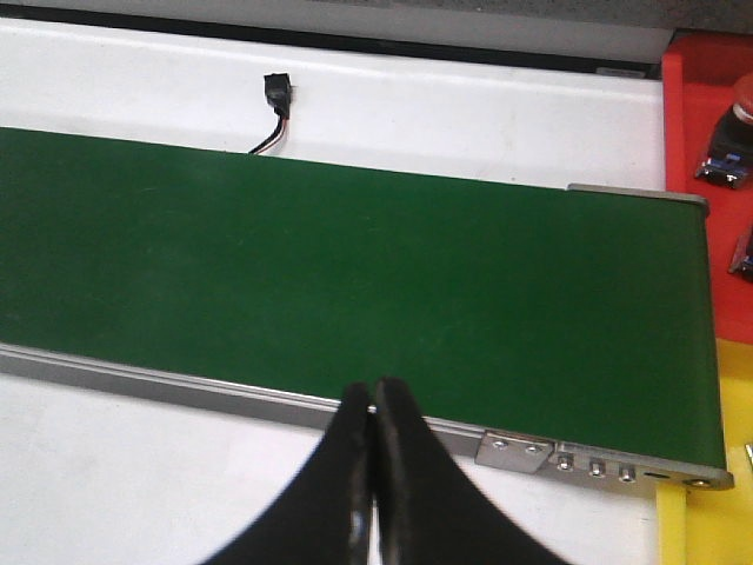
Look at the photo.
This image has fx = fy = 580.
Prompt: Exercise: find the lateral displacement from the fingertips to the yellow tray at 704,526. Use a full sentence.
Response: The arm's lateral step to align the jaws with the yellow tray at 704,526 is 0.175 m to the right.

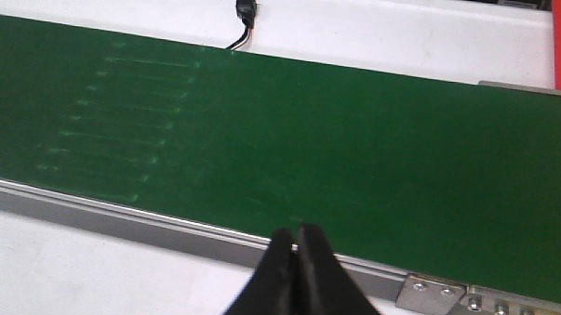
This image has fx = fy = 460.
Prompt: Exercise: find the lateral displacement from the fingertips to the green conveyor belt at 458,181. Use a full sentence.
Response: The arm's lateral step to align the jaws with the green conveyor belt at 458,181 is 0.101 m to the right.

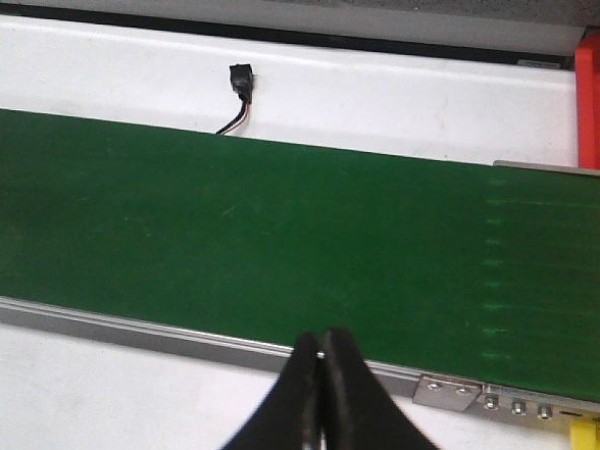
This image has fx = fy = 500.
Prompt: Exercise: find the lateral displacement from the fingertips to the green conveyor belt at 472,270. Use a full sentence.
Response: The arm's lateral step to align the jaws with the green conveyor belt at 472,270 is 0.088 m to the right.

